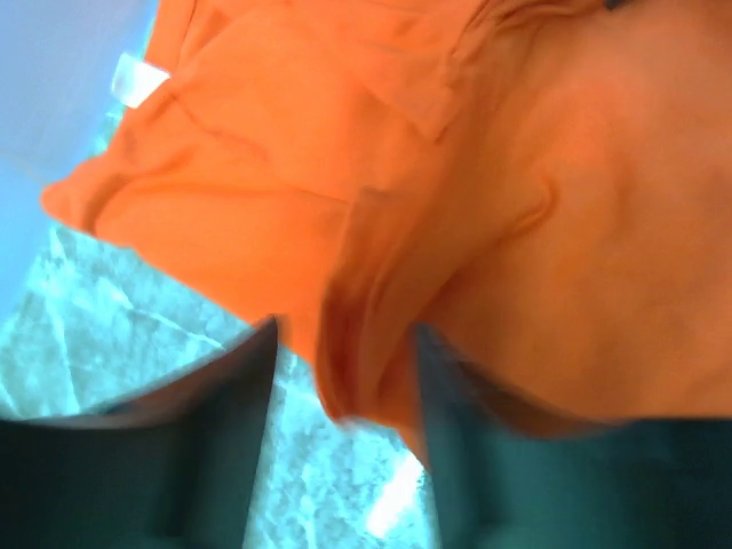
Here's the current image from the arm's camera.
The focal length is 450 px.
depth of the surface at 522,257
Tell me briefly.
About 17.3 cm.
Quick check: how far is the surface at 271,164 from the surface at 349,97? Tell me briefly.
Close to 4.9 cm.
Find the depth of the surface at 597,264. Tell me briefly.
Depth: 16.7 cm.
Length of the straight line joining the surface at 429,238 and the surface at 597,264? Tell me briefly.
Somewhere around 6.4 cm.
